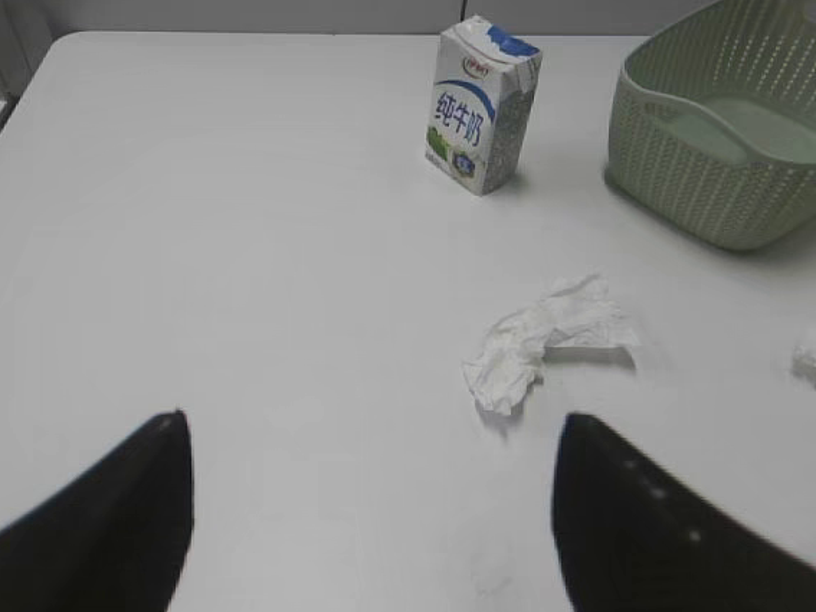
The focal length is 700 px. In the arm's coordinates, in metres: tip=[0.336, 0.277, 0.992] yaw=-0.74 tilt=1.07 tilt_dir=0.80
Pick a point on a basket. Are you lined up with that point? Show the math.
Basket: pixel (701, 186)
Going straight down, the gripper lands: below the picture
Offset right in the picture ≈ 0.229 m
Offset up in the picture ≈ 0.297 m
Picture right, in the arm's axes = (cos(yaw), sin(yaw)) = (cos(-0.74), sin(-0.74)) = (0.738, -0.674)
Picture up, in the arm's axes = (-sin(yaw), cos(yaw)) = (0.674, 0.738)
Move = offset right × picture right + offset up × picture up = 0.229 × (0.738, -0.674) + 0.297 × (0.674, 0.738) = (0.369, 0.065) m
Target = tip + move = (0.336, 0.277) + (0.369, 0.065) = (0.705, 0.342) m
Distance to move = √(0.369² + 0.065²) = 0.375 m
Lined up (within 0.02 m)? 0.375 ≥ 0.02, so no
